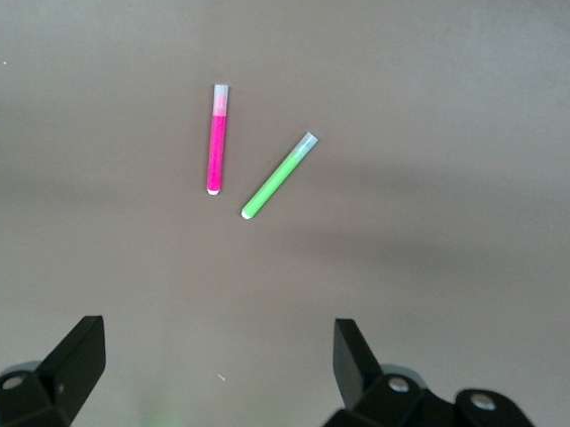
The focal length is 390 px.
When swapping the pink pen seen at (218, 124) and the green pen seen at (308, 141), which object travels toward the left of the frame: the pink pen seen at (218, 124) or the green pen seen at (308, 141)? The green pen.
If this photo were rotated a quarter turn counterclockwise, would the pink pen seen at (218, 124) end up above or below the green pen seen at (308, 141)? Below.
